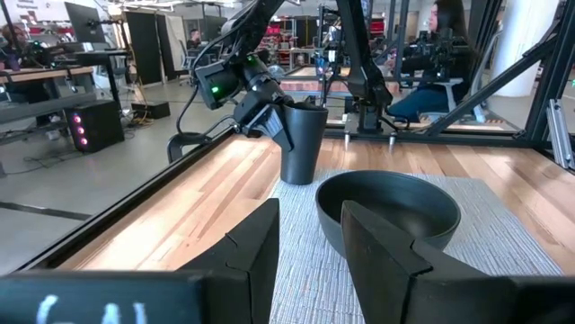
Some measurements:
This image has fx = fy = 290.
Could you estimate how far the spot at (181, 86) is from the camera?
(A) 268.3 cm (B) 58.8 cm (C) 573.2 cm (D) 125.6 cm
(C) 573.2 cm
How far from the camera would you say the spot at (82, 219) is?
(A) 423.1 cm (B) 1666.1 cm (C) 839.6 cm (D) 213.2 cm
(D) 213.2 cm
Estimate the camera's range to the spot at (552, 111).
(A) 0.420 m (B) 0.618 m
(B) 0.618 m
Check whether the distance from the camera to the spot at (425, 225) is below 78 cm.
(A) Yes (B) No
(A) Yes
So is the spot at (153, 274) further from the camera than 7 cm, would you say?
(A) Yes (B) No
(B) No
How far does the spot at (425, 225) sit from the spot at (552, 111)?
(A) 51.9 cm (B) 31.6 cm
(A) 51.9 cm
